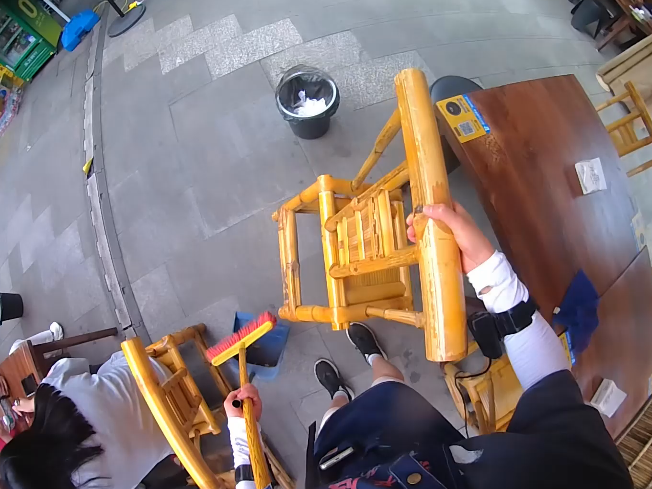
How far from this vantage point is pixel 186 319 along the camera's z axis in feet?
4.474

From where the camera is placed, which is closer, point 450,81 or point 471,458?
point 471,458

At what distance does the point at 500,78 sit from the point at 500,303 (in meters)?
1.885

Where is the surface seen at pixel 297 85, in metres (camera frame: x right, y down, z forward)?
(-0.140, -0.731, 1.215)

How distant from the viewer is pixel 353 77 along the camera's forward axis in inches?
57.70

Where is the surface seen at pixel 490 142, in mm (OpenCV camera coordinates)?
(417, -269, 641)

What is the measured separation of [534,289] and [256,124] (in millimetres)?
1434

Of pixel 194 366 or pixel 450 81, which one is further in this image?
pixel 194 366

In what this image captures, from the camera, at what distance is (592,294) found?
22.99 inches

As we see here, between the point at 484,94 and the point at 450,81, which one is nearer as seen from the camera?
the point at 484,94

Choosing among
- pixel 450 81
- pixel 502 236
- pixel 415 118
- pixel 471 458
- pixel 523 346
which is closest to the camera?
pixel 471 458

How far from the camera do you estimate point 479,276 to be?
1.182 ft

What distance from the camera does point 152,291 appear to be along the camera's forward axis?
4.411ft

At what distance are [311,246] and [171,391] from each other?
39.51 inches

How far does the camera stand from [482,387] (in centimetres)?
94.9

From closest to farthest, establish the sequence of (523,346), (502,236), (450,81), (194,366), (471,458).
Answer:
(471,458) < (523,346) < (502,236) < (450,81) < (194,366)

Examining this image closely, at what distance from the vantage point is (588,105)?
0.645 m

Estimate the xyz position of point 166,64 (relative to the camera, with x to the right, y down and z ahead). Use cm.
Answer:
(-107.7, -122.3, 149.5)

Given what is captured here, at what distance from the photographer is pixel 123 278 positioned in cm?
135.4

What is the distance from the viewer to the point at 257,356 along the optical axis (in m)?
1.161

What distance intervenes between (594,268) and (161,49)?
8.637 ft

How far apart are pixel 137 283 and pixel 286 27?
69.25 inches

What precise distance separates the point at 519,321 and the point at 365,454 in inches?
13.89
